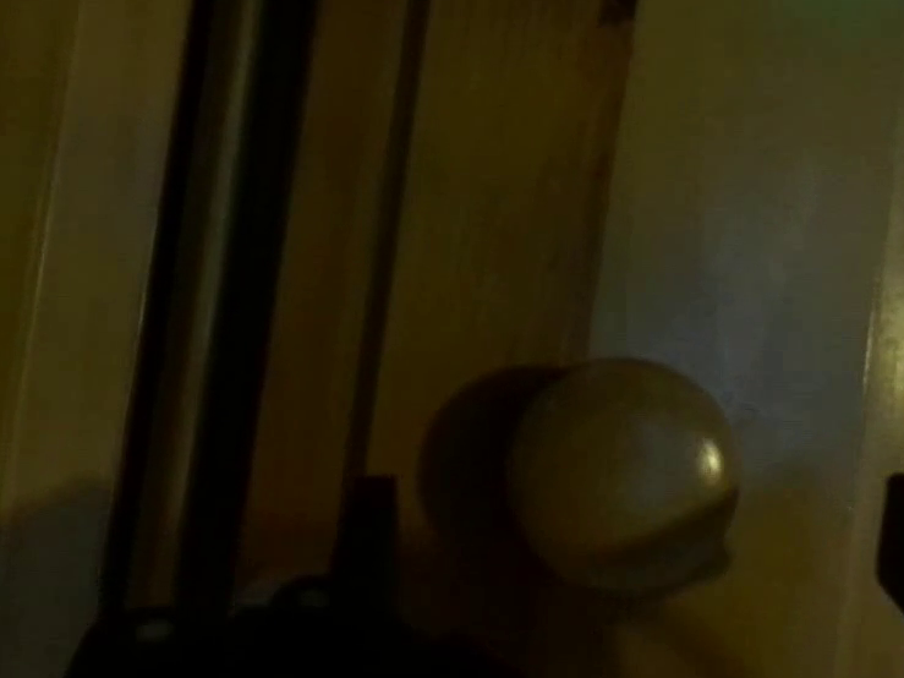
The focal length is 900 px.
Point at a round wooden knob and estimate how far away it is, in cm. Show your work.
Position in the image: (624, 461)
Endpoints: (605, 589), (640, 361)
Size in the image = sqrt((640 - 605)**2 + (589 - 361)**2) = 231 px
Actual size ~ 4.5 cm
Distance from the camera = focal length * actual size / size in the image = 900 * 4.5 / 231 = 17.5 cm
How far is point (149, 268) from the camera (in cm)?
22.1
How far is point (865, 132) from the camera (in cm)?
19.4
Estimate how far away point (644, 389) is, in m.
0.174
